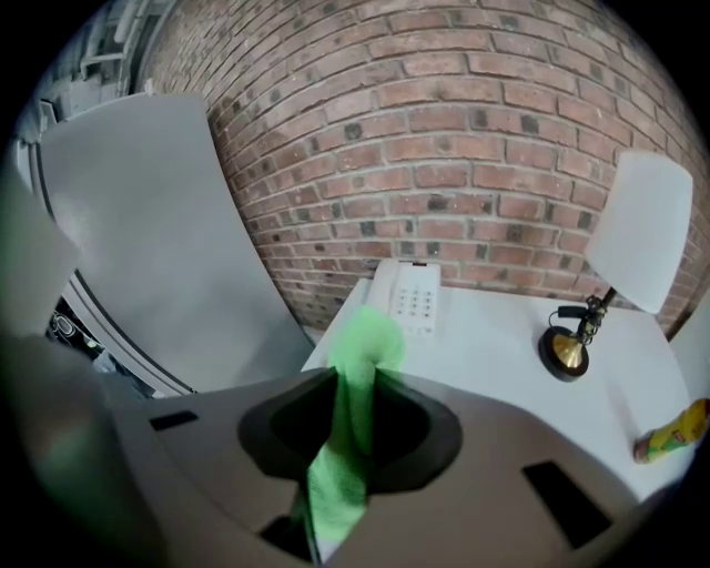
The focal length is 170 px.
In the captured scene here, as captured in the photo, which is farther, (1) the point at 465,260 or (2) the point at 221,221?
(2) the point at 221,221

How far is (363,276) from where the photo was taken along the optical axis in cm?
54.7

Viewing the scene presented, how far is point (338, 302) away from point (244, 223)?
20.34 inches

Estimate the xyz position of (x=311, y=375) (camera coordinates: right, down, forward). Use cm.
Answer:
(-2.6, 5.2, 8.7)

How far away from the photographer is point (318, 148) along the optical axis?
335 mm

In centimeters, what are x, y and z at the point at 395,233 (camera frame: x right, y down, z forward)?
(9.9, -13.0, 41.3)

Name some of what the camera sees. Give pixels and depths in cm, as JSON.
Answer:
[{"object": "phone", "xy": [405, 296], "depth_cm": 37.5}, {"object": "green cloth", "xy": [358, 366], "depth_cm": 9.2}]

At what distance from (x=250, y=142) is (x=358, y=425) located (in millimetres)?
679

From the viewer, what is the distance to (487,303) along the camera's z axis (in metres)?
0.374

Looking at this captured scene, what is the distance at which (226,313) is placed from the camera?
47.5 cm

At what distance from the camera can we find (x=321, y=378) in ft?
0.281

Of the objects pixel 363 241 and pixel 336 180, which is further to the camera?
pixel 363 241

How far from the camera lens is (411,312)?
0.351m

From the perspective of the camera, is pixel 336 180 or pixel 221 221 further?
pixel 221 221

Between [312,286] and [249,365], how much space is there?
0.410m

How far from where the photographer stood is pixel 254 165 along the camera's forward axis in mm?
417

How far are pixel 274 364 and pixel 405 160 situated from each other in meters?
0.873

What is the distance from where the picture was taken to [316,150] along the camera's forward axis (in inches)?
13.40
